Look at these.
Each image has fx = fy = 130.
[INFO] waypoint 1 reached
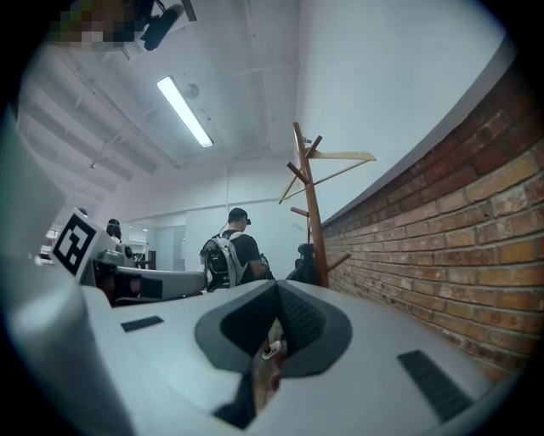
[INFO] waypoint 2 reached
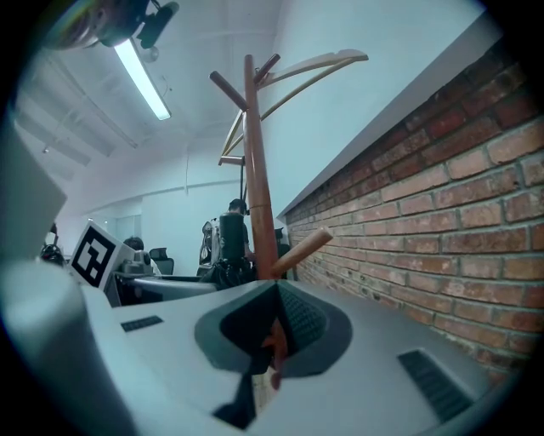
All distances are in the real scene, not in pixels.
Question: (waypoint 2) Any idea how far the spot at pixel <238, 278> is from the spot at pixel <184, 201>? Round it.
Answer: 7ft

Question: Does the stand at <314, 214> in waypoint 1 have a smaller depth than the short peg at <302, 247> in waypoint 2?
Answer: no

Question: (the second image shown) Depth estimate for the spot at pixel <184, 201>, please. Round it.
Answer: 6ft

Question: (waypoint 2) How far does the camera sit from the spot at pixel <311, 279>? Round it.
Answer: 4ft

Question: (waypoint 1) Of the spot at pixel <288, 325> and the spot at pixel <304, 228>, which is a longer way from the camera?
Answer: the spot at pixel <304, 228>

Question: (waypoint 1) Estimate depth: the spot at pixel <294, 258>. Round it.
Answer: 7ft

